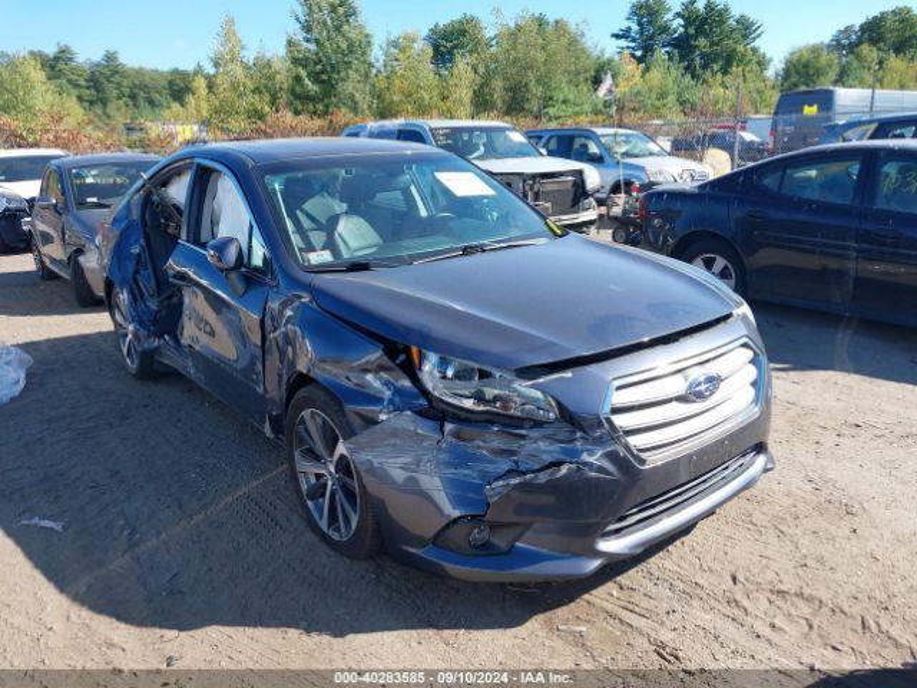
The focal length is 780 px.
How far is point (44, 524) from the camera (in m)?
3.92
